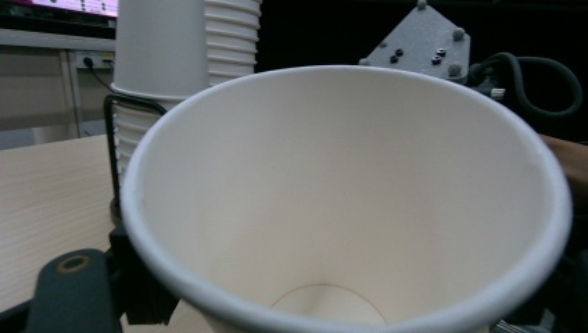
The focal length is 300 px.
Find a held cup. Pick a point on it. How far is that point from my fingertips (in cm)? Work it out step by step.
Where the fingertips would meet: pixel (319, 186), depth ≈ 11.4 cm
Held cup: pixel (347, 201), depth ≈ 14.1 cm
Forward = object depth − fingertip depth = 14.1 − 11.4 = 2.7 cm
Right of the fingertips ≈ 1.5 cm
Down from the fingertips ≈ 0.9 cm
Total distance = √(forward² + right² + down²) = √(2.7² + 1.5² + 0.9²) = 3.2 cm
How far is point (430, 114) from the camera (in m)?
0.098
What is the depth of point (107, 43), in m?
1.497
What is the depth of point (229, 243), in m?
0.112
